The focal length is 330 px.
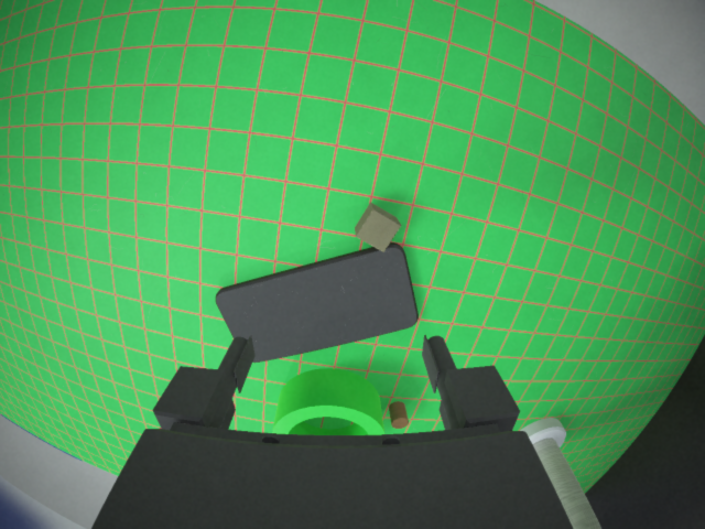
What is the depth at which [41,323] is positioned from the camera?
0.896 feet

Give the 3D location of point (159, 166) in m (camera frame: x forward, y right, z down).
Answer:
(0.221, -0.150, -0.076)

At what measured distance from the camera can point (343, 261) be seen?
248 mm

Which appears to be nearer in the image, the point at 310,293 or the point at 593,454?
the point at 310,293

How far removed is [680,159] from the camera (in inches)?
8.78

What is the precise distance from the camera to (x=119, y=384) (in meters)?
0.306

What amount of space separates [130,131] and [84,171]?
6.3 centimetres

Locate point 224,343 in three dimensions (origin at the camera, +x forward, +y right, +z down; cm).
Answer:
(28.3, -11.7, 7.2)

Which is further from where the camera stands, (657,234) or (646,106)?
(657,234)

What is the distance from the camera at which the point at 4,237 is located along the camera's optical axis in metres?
0.230

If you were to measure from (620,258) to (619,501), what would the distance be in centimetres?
56.5

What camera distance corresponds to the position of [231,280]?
259 millimetres

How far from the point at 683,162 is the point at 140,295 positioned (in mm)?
581

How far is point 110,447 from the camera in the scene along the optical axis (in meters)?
0.361

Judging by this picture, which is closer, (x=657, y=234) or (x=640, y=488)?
(x=657, y=234)

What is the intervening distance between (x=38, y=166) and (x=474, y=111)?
392 millimetres

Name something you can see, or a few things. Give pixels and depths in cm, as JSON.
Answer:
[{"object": "cylinder", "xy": [398, 414], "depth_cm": 29.9}, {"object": "block", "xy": [377, 227], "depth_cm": 22.3}, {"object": "phone", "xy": [322, 303], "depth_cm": 26.1}]

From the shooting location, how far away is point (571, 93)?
0.676 ft
